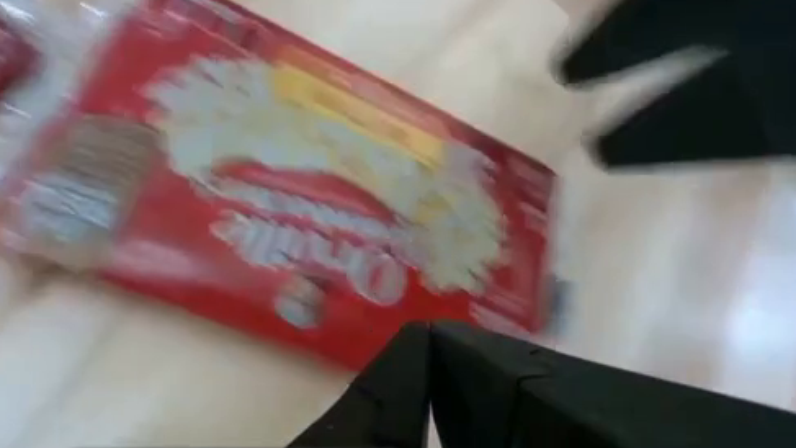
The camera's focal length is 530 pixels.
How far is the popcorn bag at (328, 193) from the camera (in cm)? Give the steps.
Physical size ≈ 16.9 cm
Endpoints: (67, 105), (548, 268)
Size in pixels = sqrt((548 - 67)^2 + (268 - 105)^2) = 508 px
Distance from the camera = focal length * physical size / size in pixels = 530 * 16.9 / 508 = 17.6 cm
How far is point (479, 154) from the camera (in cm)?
20.5
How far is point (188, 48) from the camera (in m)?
0.18
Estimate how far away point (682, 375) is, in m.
0.22
